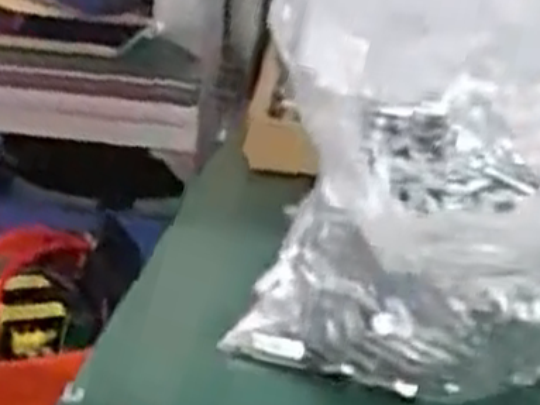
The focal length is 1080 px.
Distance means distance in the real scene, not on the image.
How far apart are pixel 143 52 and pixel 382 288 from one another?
57.4 centimetres

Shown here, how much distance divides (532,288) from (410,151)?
100 millimetres

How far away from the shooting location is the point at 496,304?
15.46 inches

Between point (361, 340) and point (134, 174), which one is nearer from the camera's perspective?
point (361, 340)

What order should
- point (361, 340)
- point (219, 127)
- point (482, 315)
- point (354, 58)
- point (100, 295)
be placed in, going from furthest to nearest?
point (219, 127), point (100, 295), point (354, 58), point (361, 340), point (482, 315)

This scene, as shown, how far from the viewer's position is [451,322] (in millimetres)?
409

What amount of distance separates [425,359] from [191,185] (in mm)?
412

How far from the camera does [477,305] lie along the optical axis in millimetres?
395

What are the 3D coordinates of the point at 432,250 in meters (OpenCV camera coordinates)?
(0.056, 0.017, 0.386)

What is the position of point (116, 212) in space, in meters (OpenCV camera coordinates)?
(-0.118, 0.007, 0.831)

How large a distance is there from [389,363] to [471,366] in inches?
1.30

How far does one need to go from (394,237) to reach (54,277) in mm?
338

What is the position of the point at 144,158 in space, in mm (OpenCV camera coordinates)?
(-98, -34, 850)

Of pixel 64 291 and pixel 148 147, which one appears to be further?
pixel 148 147

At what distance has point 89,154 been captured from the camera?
851 mm

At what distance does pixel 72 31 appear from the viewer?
853 mm

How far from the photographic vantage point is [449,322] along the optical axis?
40.9cm

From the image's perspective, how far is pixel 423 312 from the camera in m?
0.414

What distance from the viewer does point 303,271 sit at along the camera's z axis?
469 mm

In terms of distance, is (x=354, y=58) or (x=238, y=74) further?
(x=238, y=74)

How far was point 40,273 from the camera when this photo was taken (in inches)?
27.12

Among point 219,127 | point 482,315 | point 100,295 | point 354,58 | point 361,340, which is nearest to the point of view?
point 482,315

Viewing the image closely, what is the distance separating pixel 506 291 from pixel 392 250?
0.151 ft
